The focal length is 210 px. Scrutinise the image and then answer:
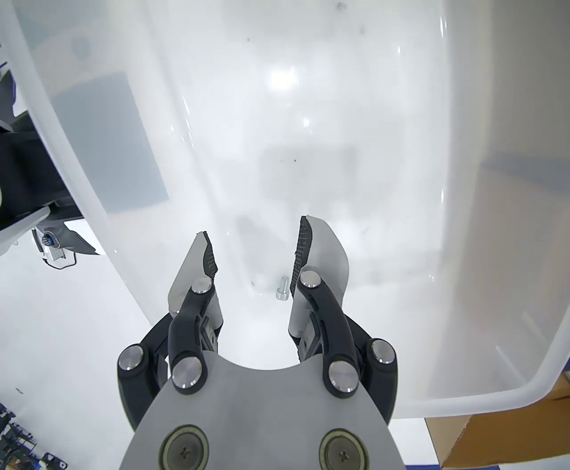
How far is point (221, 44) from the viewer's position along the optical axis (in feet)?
0.430

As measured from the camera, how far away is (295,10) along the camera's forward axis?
116mm

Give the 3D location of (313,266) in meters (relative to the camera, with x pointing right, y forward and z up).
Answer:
(0.017, 0.094, -0.017)

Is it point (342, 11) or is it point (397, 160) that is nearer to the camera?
point (342, 11)

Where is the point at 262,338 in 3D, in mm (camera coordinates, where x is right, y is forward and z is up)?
(-14, 239, -125)

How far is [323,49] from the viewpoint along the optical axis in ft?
0.402

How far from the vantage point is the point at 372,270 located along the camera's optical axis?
182 mm

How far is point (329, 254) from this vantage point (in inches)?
3.81

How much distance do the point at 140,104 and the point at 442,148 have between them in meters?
0.216

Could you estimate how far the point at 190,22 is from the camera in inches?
5.02

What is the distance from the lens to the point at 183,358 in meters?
0.063

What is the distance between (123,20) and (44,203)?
0.568m

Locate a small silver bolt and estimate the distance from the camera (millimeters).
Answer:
(281, 293), 207 millimeters

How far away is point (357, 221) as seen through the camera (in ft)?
0.545

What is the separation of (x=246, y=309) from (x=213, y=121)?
0.583ft

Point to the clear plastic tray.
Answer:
(446, 402)

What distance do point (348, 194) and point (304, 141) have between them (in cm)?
5.0

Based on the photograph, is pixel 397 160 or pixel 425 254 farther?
pixel 425 254
